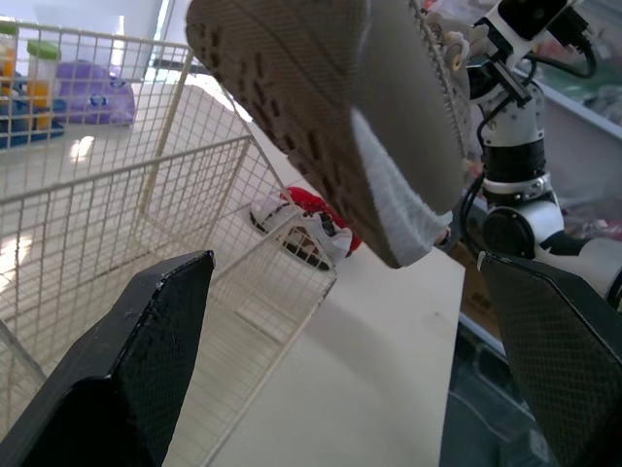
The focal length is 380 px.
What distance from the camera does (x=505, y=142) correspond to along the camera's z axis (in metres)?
0.391

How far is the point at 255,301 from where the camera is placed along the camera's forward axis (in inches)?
17.64

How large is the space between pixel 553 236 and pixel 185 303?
420 millimetres

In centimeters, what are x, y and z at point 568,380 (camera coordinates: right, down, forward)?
(4.6, 2.7, 6.8)

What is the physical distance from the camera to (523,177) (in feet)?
1.312

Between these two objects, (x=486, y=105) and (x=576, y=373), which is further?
(x=486, y=105)

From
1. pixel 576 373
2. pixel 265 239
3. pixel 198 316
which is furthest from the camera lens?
pixel 265 239

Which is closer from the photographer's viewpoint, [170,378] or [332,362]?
[170,378]

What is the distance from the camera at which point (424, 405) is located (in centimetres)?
44.7

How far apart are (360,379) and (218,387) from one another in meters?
0.165

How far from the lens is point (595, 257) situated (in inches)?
13.78

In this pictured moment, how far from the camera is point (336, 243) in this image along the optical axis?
0.539m

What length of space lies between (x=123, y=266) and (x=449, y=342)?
0.461 meters

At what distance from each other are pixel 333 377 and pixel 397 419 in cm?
8.1

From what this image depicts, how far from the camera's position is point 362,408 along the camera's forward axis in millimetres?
400

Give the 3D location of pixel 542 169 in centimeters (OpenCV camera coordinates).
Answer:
(24.1, -6.6, 39.8)

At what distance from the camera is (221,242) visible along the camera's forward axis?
0.497 meters

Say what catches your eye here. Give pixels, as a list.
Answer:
- tube rack [19,88]
- purple pouch [92,92]
